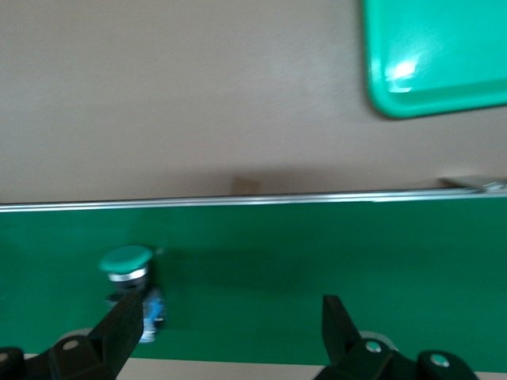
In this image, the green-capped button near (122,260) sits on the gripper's left.
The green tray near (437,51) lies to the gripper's right.
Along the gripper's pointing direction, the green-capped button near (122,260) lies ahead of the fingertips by 7.2 cm.
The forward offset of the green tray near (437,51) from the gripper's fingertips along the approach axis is 12.3 cm.
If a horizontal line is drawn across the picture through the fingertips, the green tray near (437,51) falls above it.
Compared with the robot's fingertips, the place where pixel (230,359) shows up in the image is lower.
